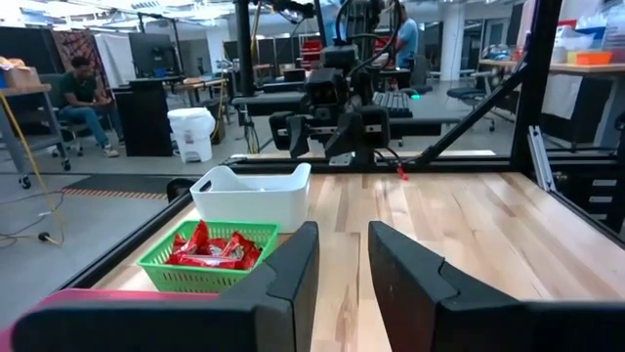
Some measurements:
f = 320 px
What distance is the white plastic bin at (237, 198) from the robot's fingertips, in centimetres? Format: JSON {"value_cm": 41.6}
